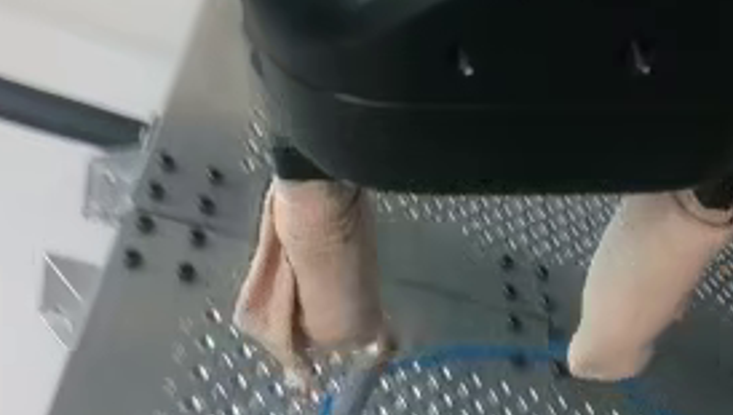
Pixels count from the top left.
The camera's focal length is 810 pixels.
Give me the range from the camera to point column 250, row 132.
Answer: 0.598 metres.
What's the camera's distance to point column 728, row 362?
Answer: 0.589 metres.
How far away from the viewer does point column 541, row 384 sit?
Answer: 0.508 metres.
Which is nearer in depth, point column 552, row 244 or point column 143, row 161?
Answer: Point column 143, row 161.
